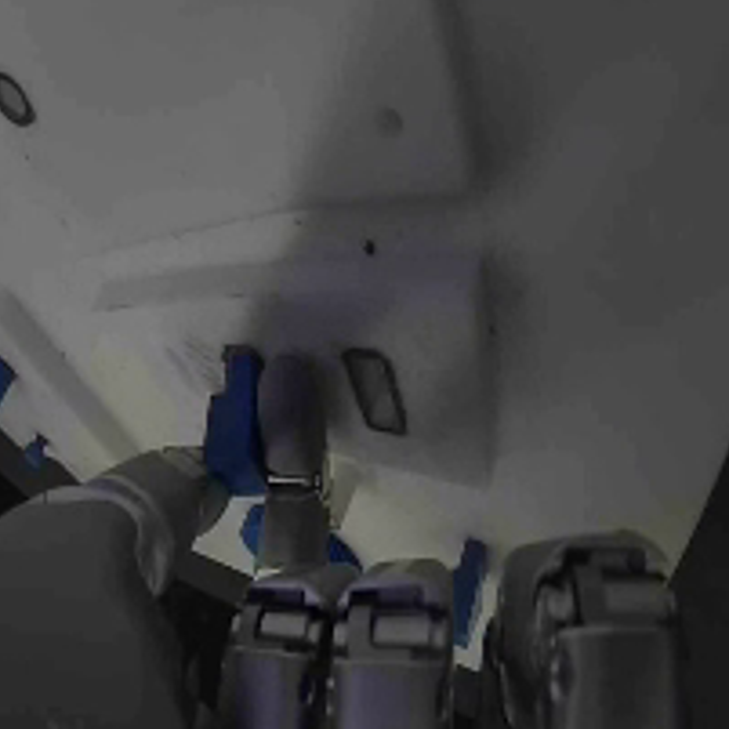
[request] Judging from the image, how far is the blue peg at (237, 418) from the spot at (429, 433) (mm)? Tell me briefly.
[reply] My estimate is 47 millimetres.
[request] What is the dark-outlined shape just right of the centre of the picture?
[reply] A slanted four-sided slot or recess
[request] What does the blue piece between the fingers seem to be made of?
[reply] It looks like plastic
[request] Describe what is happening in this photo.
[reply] A grey robotic hand reaches in from the bottom of a dim view and holds a blue piece between its fingers. Beyond it is a pale surface with raised, flat-topped sections and dark-rimmed slots. A few other blue pieces are visible near the lower part of the picture.
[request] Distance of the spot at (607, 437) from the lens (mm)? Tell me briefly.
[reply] Its depth is about 108 millimetres.
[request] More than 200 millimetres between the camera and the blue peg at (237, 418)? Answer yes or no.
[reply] no
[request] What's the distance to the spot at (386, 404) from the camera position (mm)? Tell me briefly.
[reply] Maybe 120 millimetres.
